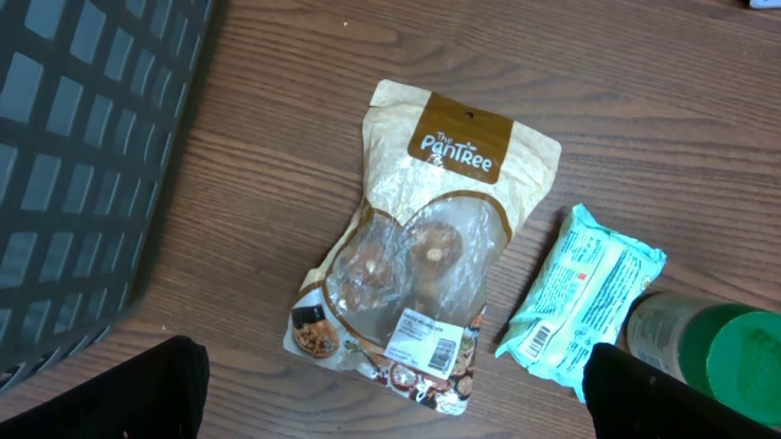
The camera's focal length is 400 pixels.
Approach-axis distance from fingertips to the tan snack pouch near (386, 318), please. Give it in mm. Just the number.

151

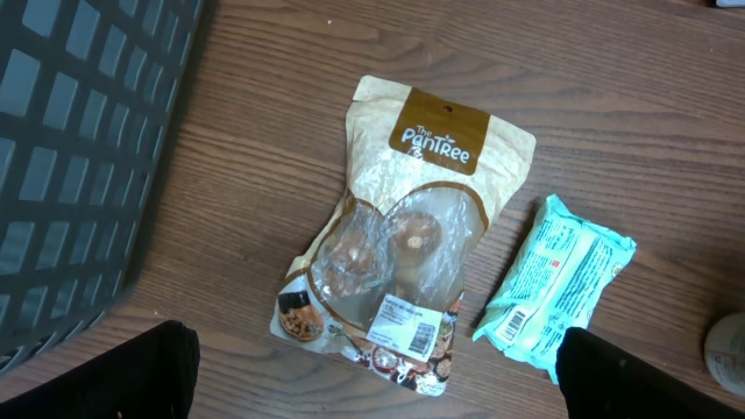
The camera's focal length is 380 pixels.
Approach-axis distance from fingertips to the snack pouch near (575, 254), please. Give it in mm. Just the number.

169

